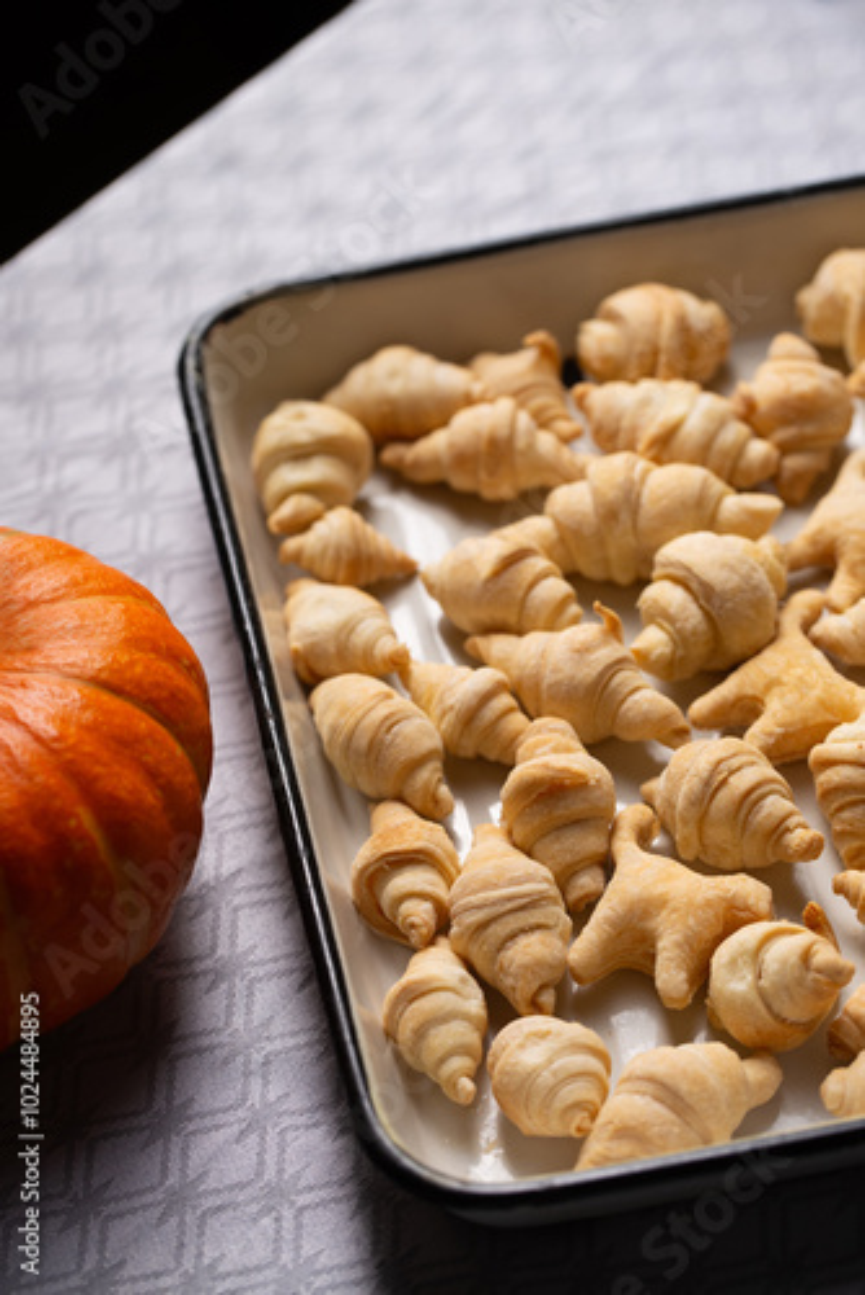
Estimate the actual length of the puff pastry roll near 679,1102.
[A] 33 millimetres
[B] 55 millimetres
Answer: [B] 55 millimetres
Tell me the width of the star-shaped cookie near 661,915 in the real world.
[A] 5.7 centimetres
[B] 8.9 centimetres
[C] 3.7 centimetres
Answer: [A] 5.7 centimetres
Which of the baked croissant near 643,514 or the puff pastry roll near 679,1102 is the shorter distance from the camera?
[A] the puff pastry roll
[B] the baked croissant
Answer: [A] the puff pastry roll
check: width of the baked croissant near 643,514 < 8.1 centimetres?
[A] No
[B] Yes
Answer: [B] Yes
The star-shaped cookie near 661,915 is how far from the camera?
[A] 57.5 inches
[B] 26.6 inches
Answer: [B] 26.6 inches
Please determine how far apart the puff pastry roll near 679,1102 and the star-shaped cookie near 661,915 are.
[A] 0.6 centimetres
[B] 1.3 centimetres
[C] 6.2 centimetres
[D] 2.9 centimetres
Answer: [C] 6.2 centimetres
